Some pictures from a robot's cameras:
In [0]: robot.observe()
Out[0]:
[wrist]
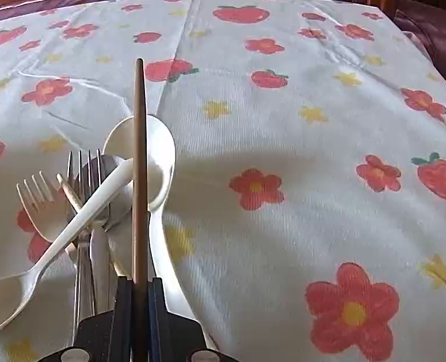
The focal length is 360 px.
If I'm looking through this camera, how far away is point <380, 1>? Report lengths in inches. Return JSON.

{"answer_in": 24.1}

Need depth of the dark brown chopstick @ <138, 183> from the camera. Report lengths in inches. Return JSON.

{"answer_in": 5.6}

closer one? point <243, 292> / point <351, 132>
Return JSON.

{"answer": "point <243, 292>"}

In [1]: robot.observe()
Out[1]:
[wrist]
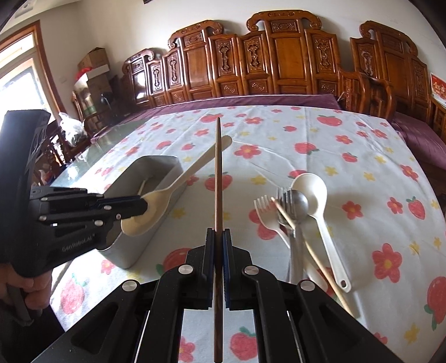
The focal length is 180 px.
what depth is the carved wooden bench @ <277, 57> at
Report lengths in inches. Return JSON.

{"answer_in": 37.8}

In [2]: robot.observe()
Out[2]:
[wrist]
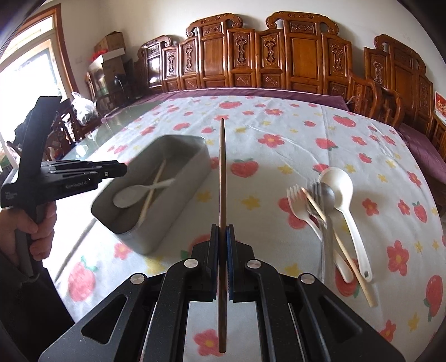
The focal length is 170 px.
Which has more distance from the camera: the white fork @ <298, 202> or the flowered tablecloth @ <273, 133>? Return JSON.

{"answer": "flowered tablecloth"}

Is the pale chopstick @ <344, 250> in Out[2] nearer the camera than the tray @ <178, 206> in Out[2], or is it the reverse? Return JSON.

{"answer": "pale chopstick"}

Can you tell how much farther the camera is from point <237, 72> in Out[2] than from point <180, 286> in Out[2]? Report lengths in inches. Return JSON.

{"answer_in": 40.5}

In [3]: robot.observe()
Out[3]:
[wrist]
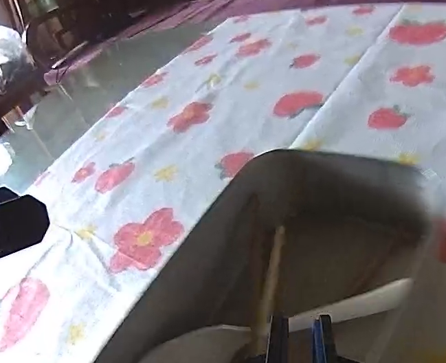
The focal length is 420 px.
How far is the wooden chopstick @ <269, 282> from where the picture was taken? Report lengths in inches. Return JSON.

{"answer_in": 9.8}

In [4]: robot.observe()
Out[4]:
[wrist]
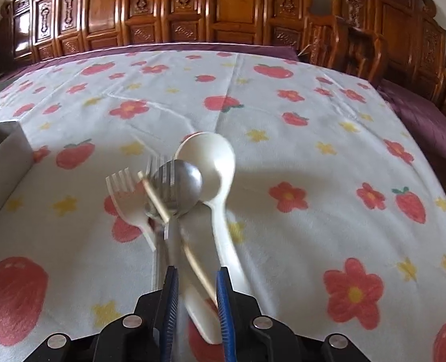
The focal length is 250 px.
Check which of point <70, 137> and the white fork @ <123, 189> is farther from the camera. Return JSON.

{"answer": "point <70, 137>"}

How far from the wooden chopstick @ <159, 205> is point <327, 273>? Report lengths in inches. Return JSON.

{"answer_in": 5.3}

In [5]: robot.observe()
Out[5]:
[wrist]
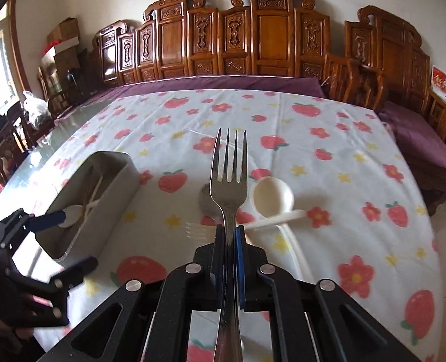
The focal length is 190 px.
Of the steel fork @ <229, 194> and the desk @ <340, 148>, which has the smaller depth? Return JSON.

{"answer": "steel fork"}

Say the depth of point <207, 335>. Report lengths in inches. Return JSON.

{"answer_in": 5.9}

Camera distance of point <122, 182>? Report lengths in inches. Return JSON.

{"answer_in": 10.3}

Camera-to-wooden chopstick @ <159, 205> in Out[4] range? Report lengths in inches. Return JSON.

{"answer_in": 7.1}

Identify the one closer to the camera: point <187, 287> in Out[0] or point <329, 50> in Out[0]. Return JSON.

{"answer": "point <187, 287> in Out[0]"}

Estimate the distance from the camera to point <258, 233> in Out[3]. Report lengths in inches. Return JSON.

{"answer_in": 10.8}

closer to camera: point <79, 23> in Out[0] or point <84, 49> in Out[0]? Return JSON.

{"answer": "point <84, 49> in Out[0]"}

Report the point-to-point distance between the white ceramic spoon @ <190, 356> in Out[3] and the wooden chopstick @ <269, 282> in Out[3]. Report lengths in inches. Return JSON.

{"answer_in": 2.7}

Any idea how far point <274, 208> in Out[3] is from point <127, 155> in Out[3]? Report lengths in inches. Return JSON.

{"answer_in": 9.3}

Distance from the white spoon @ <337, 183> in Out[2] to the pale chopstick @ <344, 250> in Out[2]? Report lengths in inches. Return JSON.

{"answer_in": 4.1}

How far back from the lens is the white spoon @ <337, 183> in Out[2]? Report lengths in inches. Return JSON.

{"answer_in": 8.5}

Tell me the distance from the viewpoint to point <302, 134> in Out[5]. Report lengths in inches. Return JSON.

{"answer_in": 14.6}

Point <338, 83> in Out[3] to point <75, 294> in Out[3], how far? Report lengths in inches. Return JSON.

{"answer_in": 12.5}

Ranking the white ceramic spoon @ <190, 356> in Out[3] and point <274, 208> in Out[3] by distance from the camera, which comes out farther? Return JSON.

{"answer": "point <274, 208> in Out[3]"}

